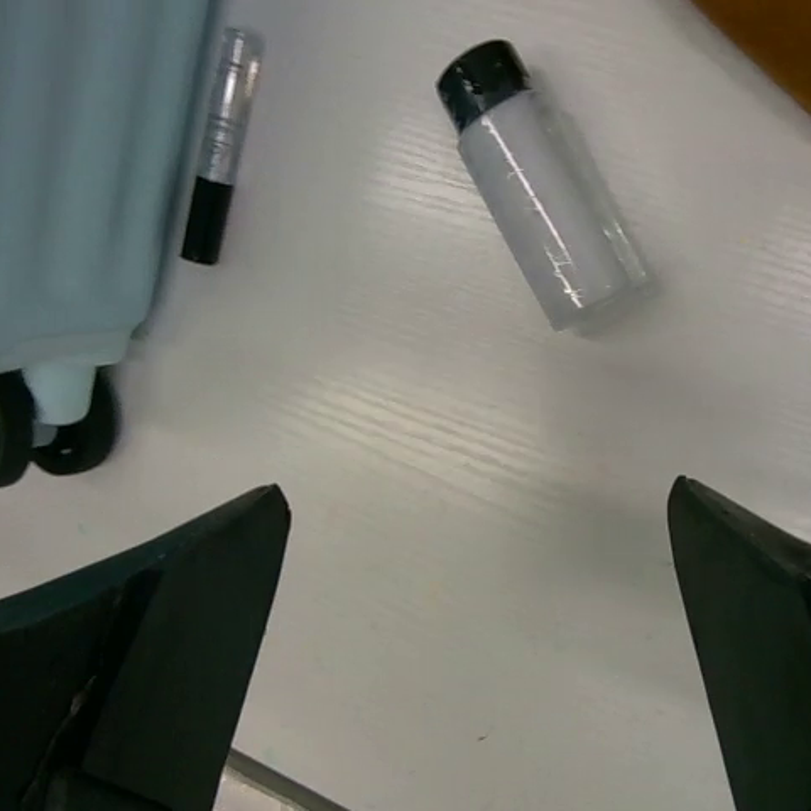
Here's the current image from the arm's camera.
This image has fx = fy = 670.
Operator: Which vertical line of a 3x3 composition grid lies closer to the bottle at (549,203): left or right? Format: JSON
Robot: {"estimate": "right"}
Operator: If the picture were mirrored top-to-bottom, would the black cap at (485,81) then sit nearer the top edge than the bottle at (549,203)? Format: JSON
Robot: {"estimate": "no"}
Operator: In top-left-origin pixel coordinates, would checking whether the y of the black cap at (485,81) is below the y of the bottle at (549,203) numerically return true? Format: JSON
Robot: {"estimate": "yes"}
